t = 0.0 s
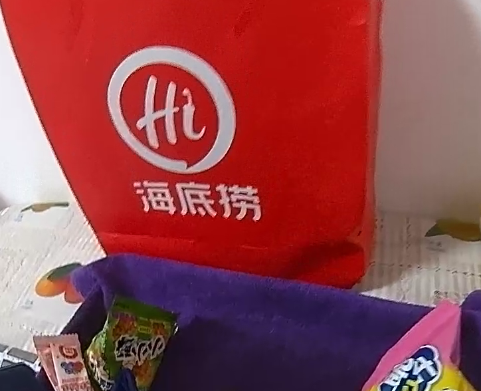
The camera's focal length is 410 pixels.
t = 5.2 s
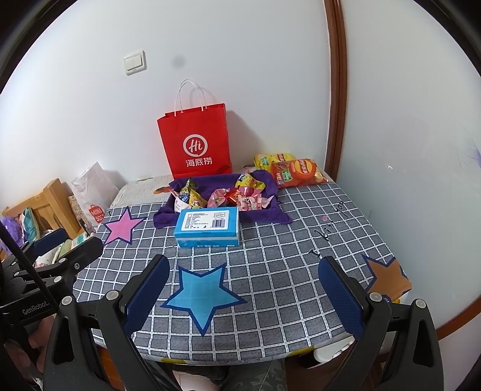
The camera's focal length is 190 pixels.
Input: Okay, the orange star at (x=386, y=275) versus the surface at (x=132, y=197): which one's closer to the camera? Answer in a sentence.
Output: Of the orange star at (x=386, y=275) and the surface at (x=132, y=197), the lower depth value goes to the orange star at (x=386, y=275).
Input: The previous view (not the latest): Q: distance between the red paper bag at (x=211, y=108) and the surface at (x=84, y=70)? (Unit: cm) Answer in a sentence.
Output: The red paper bag at (x=211, y=108) and the surface at (x=84, y=70) are 9cm apart.
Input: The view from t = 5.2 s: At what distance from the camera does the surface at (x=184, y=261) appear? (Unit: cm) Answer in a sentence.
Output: In camera coordinates, the surface at (x=184, y=261) has a depth of 42cm.
